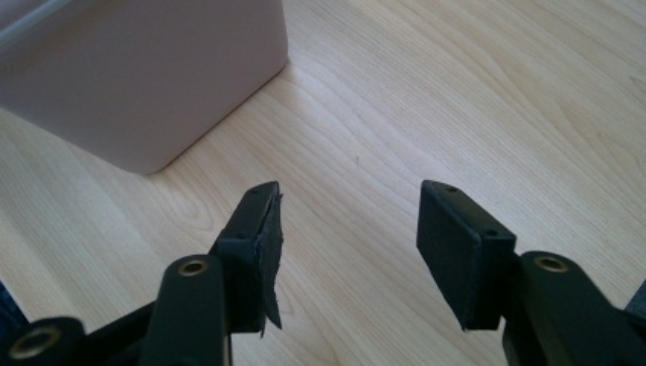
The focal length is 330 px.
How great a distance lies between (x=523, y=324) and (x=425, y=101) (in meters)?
0.202

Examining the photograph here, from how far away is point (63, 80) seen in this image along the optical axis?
135 millimetres

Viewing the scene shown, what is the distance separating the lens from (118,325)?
0.062 meters

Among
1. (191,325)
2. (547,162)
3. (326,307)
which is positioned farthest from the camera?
(547,162)

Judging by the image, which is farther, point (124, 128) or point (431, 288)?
point (431, 288)

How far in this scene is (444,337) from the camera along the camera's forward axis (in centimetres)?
19.7

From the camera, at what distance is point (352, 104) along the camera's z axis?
242 millimetres

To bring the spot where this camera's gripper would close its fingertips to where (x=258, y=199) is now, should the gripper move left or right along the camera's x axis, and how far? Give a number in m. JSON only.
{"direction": "left", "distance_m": 0.027}

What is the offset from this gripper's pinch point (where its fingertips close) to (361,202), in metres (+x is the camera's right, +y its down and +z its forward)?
(0.018, 0.006, 0.109)

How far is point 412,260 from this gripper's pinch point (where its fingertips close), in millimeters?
117

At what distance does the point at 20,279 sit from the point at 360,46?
0.936 ft

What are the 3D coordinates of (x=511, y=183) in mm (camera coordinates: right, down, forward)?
(128, 1, 223)

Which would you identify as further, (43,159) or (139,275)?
(43,159)

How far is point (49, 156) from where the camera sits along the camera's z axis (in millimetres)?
238

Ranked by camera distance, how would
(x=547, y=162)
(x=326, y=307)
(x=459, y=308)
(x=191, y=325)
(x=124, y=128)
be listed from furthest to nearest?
(x=547, y=162) → (x=326, y=307) → (x=124, y=128) → (x=459, y=308) → (x=191, y=325)

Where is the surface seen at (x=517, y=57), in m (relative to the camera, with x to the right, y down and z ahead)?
(0.149, -0.096, 0.251)

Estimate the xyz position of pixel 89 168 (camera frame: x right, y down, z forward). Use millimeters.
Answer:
(-166, -10, 235)

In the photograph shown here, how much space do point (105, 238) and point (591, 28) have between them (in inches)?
15.36

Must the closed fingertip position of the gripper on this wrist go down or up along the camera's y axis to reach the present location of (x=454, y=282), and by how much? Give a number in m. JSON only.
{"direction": "down", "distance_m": 0.018}

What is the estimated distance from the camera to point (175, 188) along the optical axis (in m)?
0.228

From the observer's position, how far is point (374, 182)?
0.739 feet

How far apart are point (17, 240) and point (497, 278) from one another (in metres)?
0.287

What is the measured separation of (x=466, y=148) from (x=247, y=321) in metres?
0.203

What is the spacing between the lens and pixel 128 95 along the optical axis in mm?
164

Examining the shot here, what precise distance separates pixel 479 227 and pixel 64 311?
9.80 inches

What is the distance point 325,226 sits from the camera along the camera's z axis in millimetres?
218

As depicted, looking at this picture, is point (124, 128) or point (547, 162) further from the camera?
point (547, 162)
